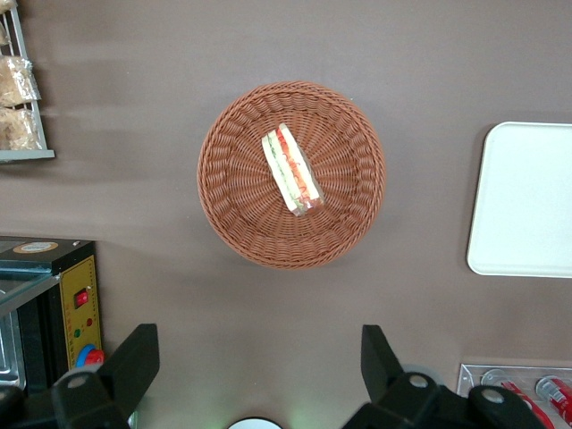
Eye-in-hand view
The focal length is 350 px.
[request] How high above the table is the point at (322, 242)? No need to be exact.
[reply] 0.03 meters
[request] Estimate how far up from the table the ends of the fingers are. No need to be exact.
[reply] 0.45 meters
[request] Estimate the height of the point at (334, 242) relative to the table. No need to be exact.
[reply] 0.04 meters
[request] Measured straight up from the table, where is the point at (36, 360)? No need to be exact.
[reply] 0.14 meters
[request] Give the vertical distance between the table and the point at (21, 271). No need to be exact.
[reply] 0.13 meters
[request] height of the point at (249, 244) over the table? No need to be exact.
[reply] 0.04 meters
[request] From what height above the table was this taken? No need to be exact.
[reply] 0.60 meters
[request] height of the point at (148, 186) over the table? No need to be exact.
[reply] 0.00 meters
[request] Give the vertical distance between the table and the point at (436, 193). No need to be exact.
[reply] 0.00 meters
